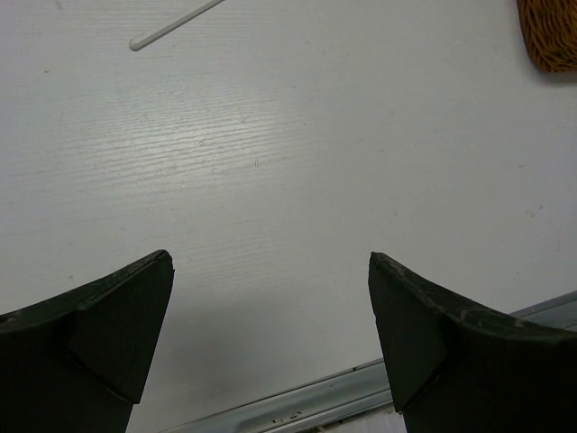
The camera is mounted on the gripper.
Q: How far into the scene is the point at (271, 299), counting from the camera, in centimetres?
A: 31.2 centimetres
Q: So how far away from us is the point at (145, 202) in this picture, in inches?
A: 11.2 inches
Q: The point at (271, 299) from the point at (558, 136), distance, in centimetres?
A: 38.0 centimetres
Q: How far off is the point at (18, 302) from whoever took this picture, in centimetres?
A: 25.9 centimetres
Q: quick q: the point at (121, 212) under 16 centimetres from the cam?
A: No
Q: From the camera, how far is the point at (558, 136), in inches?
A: 15.9 inches
